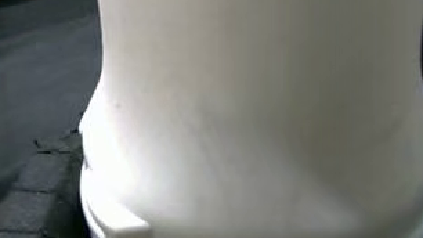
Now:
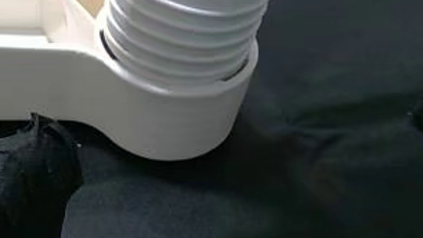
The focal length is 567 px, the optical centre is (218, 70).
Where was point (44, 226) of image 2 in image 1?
on the gripper
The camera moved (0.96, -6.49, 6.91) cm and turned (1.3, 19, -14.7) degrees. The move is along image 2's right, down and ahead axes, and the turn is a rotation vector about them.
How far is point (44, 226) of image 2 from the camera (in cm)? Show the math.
Match in image 1: it moves with the camera, so can't triangulate
Estimated depth: about 8.3 cm
